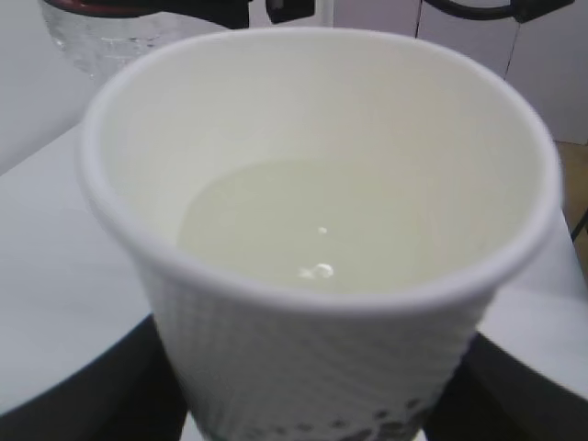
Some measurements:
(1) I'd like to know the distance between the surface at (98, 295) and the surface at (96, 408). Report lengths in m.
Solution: Roughly 0.327 metres.
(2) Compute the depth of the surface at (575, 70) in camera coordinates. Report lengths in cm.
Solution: Its depth is about 140.2 centimetres.
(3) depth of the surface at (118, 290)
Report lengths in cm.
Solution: 36.7 centimetres from the camera.
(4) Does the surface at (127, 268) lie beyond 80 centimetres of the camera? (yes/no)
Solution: No
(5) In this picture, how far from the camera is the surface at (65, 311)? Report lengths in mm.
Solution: That's 350 millimetres.
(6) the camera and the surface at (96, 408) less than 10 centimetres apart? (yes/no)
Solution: Yes
